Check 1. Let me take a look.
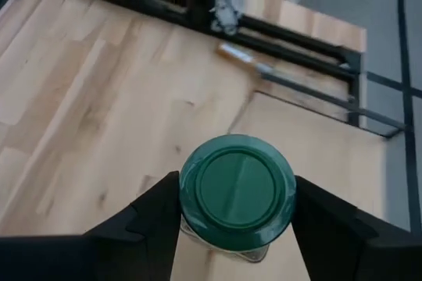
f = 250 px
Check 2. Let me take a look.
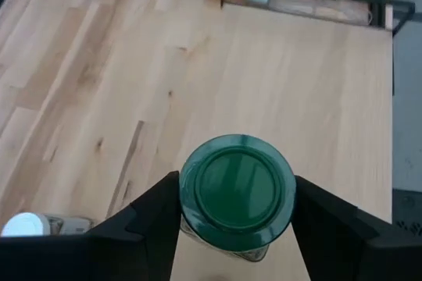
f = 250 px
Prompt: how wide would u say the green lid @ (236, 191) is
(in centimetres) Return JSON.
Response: {"answer_cm": 4.4}

